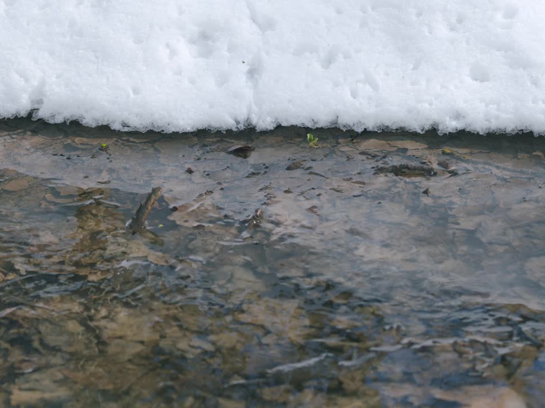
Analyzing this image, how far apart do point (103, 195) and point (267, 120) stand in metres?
1.34

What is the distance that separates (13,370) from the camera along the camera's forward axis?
2.40 metres

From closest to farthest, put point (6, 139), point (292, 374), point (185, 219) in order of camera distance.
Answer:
point (292, 374) < point (185, 219) < point (6, 139)

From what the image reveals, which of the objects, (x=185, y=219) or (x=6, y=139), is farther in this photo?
(x=6, y=139)

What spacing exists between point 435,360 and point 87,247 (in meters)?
1.93

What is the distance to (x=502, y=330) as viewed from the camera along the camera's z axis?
261cm

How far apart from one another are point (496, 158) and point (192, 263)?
7.50 feet

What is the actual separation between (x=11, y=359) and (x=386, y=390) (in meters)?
1.67

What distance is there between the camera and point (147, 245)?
3.10 meters

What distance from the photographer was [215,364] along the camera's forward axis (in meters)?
2.44

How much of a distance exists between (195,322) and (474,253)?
5.27ft

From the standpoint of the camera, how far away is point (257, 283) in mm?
2890

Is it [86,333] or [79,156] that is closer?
[86,333]

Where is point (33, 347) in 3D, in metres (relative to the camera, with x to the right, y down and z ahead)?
(-1.10, 0.66, 2.50)

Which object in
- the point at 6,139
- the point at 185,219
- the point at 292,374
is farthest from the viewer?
the point at 6,139

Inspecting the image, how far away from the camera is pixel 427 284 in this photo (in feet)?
9.43

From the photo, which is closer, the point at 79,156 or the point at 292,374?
the point at 292,374

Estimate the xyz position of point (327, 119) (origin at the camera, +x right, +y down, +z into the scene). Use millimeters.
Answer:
(413, -636, 4119)

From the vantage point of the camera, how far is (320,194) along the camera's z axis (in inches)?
138

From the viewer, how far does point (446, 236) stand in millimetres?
3207

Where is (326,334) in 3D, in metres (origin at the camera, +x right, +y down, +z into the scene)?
(0.26, 0.62, 2.59)

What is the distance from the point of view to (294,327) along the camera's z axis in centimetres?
263

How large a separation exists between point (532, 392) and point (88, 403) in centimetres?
186
